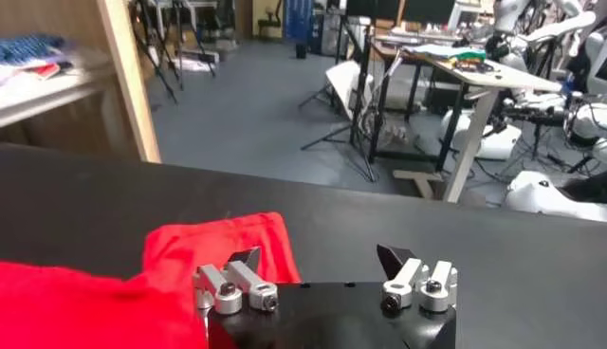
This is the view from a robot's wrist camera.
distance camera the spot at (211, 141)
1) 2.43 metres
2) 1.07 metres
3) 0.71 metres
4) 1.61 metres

1

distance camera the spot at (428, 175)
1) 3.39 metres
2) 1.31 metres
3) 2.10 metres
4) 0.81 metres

3

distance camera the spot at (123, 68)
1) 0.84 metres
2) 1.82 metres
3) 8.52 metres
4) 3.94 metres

1

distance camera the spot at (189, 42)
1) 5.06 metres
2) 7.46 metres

1

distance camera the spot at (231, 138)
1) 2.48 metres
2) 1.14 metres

1

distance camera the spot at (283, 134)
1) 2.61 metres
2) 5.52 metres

1

